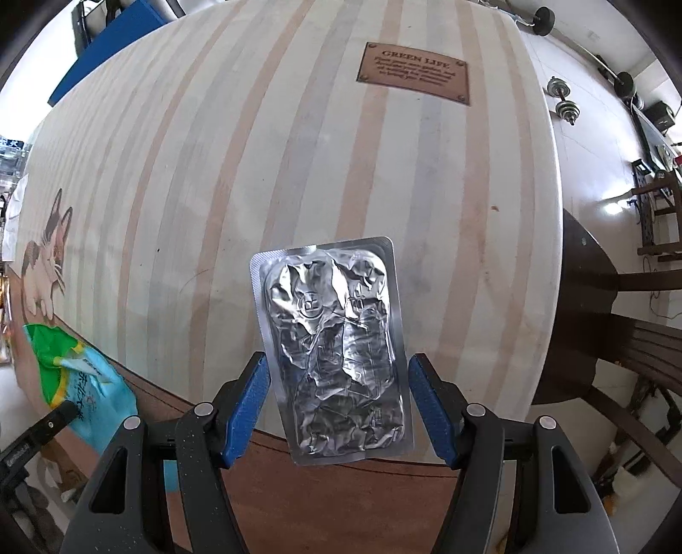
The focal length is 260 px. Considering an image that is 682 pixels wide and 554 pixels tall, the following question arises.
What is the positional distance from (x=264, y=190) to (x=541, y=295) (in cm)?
20.8

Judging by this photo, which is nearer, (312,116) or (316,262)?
(316,262)

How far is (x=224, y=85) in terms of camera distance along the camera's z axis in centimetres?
16.7

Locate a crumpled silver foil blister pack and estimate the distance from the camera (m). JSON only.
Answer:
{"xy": [336, 345], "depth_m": 0.112}

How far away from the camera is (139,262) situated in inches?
6.96

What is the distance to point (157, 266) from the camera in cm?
17.5

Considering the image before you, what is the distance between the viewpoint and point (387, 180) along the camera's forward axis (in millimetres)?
156

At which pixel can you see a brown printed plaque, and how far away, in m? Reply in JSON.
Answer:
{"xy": [414, 79], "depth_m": 0.151}

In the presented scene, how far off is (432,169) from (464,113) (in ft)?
0.20

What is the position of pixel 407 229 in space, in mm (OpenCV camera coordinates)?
(43, -35, 155)

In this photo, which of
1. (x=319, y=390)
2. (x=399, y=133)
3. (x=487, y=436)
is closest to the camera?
(x=487, y=436)

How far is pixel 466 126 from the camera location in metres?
0.15

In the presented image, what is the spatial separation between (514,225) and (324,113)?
15.6 centimetres

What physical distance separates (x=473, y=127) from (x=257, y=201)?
0.17m

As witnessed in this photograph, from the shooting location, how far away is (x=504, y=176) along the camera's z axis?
0.480ft

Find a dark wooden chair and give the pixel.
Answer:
(586, 305)

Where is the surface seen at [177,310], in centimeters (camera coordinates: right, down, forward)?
(-12.3, 1.9, 17.3)

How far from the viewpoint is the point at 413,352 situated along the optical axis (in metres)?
0.15

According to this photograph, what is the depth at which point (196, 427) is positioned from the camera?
63 mm
